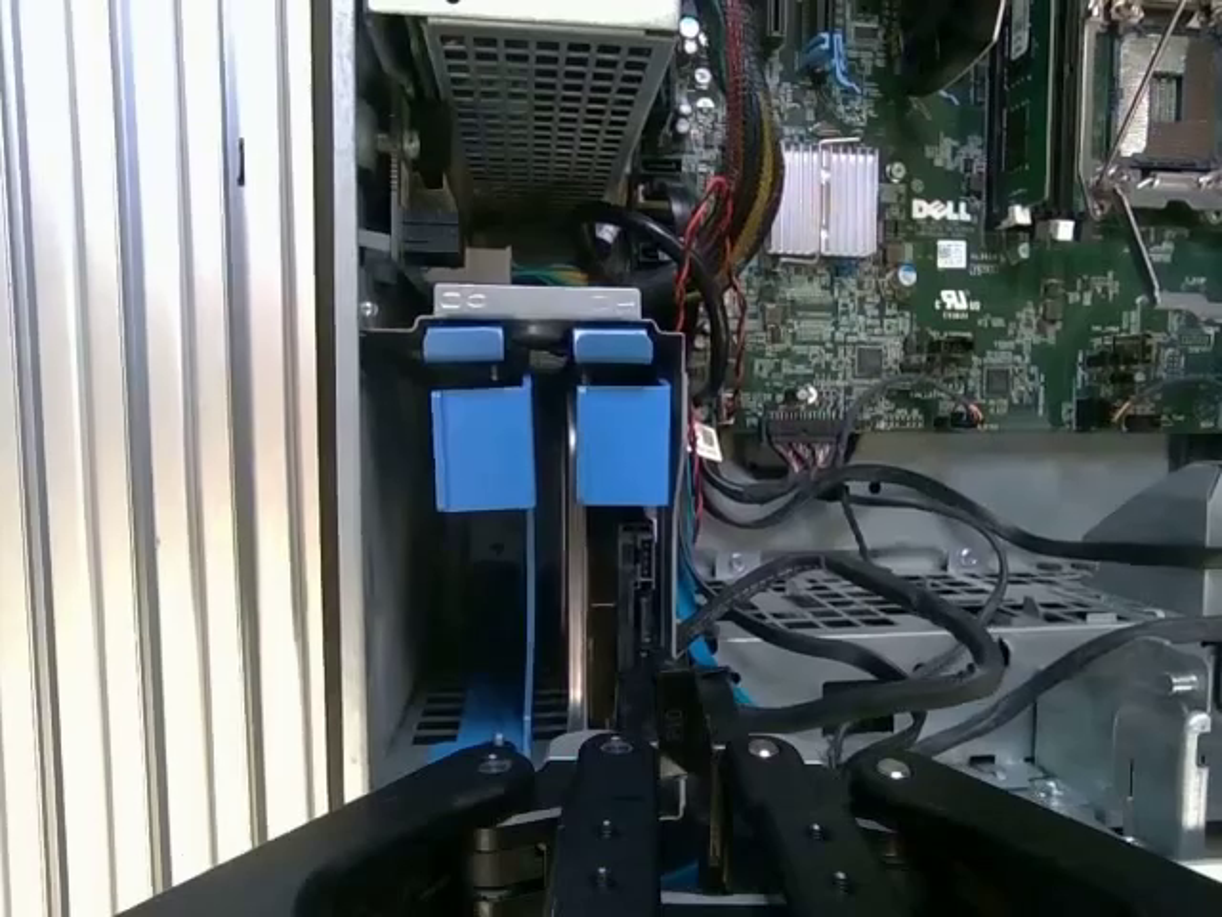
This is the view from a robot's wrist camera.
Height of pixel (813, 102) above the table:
2.0 cm
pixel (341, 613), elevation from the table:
16.2 cm
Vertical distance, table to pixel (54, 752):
0.0 cm
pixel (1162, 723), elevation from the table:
14.4 cm
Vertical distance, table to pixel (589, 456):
15.3 cm
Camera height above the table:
31.6 cm
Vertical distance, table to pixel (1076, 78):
2.3 cm
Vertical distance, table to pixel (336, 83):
16.5 cm
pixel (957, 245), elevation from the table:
1.7 cm
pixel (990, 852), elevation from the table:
23.2 cm
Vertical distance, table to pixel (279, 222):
0.0 cm
